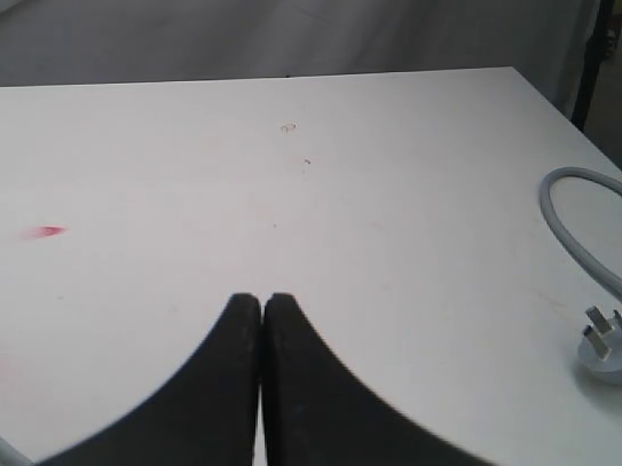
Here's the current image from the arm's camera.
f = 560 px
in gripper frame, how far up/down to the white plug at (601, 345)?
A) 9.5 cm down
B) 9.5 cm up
A
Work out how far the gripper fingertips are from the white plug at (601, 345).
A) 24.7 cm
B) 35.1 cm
A
